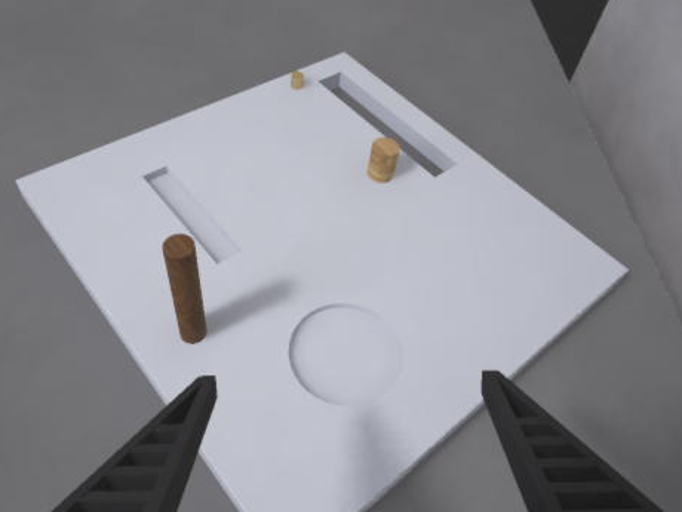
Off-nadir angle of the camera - 38°
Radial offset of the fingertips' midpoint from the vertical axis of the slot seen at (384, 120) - 18 cm
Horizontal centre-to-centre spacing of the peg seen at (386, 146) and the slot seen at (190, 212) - 9 cm
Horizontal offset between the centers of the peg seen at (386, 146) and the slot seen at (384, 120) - 4 cm
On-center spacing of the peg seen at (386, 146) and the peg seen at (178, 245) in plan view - 11 cm
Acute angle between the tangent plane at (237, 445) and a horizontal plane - 0°
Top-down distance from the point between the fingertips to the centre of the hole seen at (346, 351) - 5 cm
